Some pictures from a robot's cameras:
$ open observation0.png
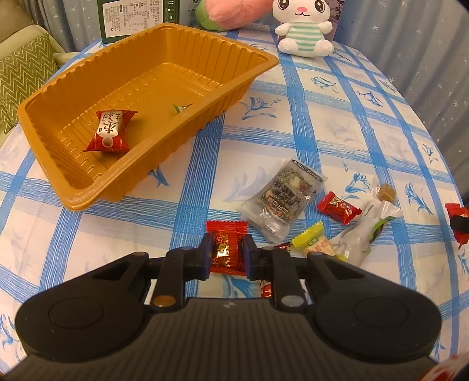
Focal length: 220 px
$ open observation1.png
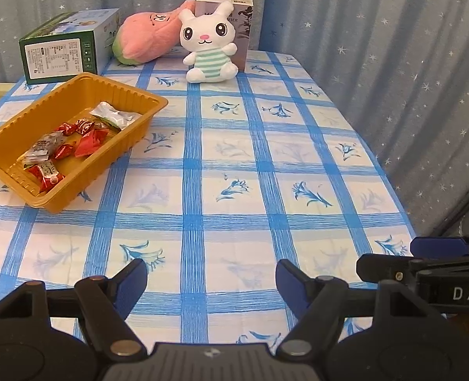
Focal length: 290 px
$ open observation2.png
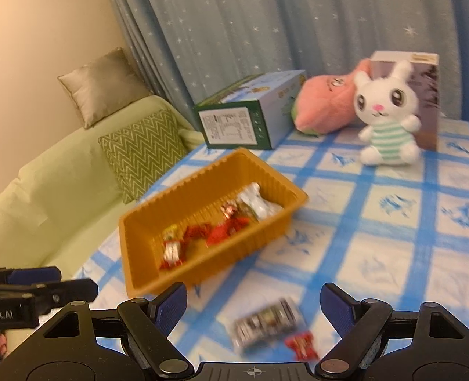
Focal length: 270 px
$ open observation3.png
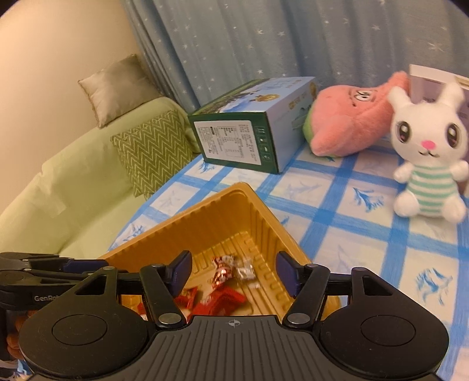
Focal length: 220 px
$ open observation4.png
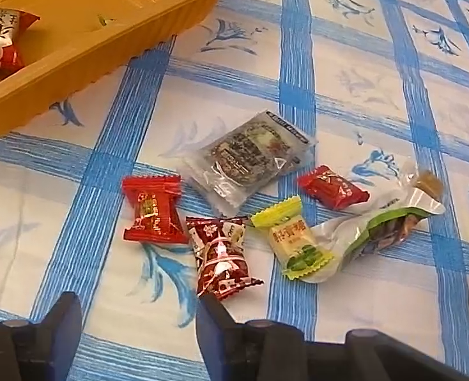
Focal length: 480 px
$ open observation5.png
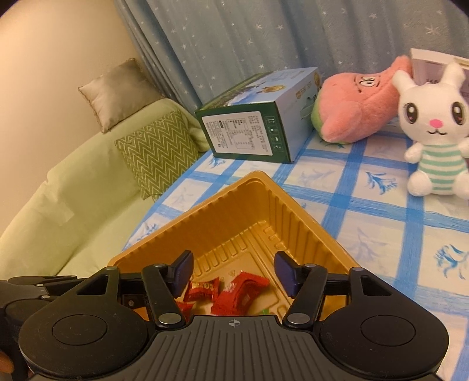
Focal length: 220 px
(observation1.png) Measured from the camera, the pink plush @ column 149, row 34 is 609 mm away.
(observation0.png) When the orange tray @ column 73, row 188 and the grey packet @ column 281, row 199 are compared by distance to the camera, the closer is the orange tray.
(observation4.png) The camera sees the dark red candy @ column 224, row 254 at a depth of 247 mm.
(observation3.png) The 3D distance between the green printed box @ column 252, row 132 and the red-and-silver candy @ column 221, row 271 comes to 240 mm.
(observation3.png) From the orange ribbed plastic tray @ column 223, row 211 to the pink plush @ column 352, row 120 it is 261 mm.
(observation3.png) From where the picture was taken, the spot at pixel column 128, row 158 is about 1042 mm away.
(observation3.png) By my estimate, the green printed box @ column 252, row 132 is 373 mm from the camera.
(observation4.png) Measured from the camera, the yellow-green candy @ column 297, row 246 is 263 mm away.
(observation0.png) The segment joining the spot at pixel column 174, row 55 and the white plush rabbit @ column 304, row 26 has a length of 266 mm.
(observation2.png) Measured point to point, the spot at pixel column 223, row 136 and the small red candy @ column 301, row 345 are 540 mm apart.
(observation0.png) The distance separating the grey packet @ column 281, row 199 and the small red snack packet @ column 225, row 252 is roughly 68 mm.
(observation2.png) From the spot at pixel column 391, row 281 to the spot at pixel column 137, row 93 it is 1555 mm.
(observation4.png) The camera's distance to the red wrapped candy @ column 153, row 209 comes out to 249 mm.
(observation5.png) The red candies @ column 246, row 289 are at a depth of 232 mm.
